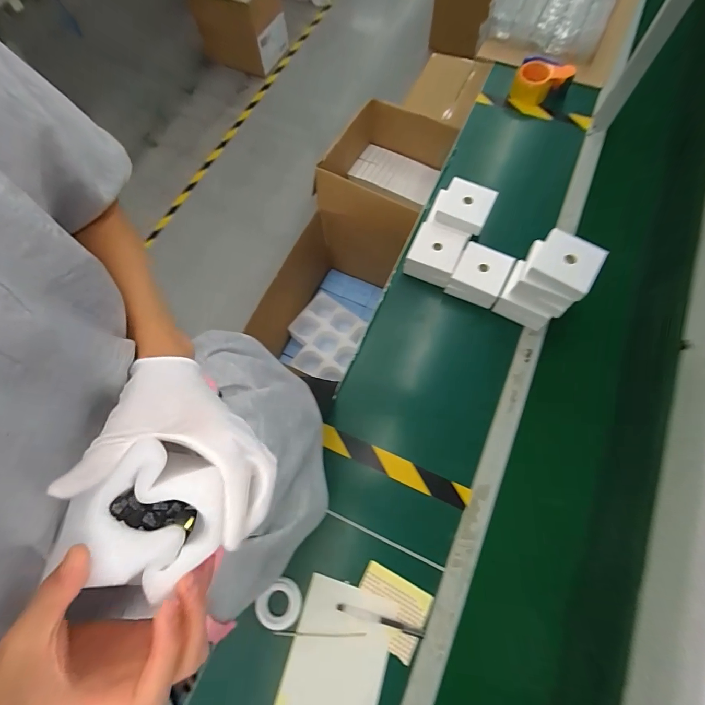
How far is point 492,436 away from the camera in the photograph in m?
0.687

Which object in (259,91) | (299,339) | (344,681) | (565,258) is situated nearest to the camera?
(344,681)

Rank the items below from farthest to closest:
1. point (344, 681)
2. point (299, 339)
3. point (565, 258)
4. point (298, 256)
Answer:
point (298, 256), point (299, 339), point (565, 258), point (344, 681)

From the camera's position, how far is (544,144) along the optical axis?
106.2cm

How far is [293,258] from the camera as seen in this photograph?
150.7 centimetres

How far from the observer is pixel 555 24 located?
3.496ft

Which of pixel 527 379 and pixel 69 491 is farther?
pixel 527 379

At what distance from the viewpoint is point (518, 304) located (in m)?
0.726

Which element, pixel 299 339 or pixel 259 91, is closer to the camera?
pixel 299 339

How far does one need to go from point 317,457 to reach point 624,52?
1339 mm

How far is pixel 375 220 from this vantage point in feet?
4.635

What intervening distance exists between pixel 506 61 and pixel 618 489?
1.210 meters

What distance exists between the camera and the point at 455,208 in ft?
2.570

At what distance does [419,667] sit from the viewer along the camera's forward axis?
57.0cm

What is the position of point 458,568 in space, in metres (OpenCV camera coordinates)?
(0.179, 0.367, 0.617)

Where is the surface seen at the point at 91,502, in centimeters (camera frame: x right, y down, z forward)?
(-15.3, 8.8, 21.4)

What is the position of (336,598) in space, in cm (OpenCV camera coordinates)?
(-2.7, 40.9, 60.6)

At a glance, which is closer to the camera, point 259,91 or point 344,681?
point 344,681

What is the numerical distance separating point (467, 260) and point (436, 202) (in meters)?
0.148

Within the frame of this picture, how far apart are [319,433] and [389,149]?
1614mm

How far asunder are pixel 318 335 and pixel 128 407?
1131 mm

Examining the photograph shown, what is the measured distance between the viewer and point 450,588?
1.992ft
